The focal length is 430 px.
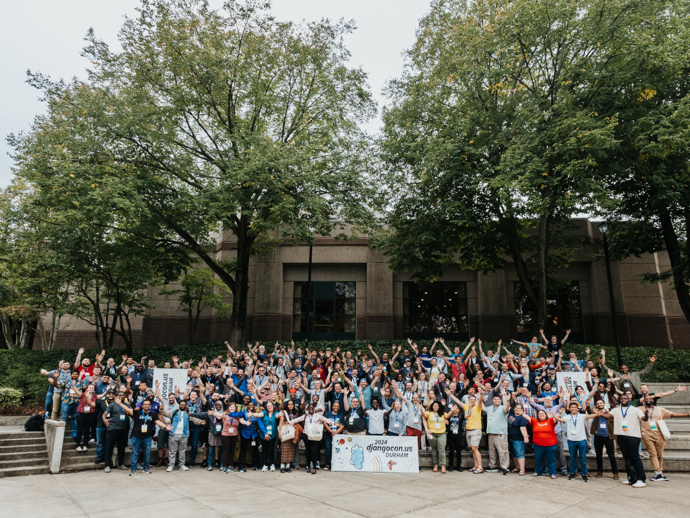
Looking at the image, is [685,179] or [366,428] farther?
[685,179]

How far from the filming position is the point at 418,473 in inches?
403

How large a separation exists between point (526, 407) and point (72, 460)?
37.2 ft

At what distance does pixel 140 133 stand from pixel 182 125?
10.1 ft

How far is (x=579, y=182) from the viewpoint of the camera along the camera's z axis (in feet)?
48.0

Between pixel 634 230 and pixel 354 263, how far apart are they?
1459 cm

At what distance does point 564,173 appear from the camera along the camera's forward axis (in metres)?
14.0

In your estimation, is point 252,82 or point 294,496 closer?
point 294,496

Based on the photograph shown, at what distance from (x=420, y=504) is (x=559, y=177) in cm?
1212

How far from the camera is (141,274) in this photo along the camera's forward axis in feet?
61.6

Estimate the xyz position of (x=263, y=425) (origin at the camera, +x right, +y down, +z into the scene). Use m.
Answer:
(-2.01, 4.14, 10.79)

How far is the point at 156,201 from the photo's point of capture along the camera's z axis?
19.0 metres

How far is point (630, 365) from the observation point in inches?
696

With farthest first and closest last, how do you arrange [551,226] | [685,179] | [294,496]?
[551,226] → [685,179] → [294,496]

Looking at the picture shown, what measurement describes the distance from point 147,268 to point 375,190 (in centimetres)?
1074

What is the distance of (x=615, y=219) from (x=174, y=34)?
21.1m

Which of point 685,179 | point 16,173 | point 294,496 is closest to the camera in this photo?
point 294,496

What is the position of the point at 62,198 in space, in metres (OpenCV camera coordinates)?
(-10.20, -2.19, 15.96)

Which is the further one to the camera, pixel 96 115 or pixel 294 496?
pixel 96 115

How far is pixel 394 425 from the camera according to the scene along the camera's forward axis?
11.0m

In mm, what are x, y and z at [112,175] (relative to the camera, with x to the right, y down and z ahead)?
(-9185, -3320, 17424)

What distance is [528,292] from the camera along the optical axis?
66.0 ft

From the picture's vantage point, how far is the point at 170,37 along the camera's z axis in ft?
57.9
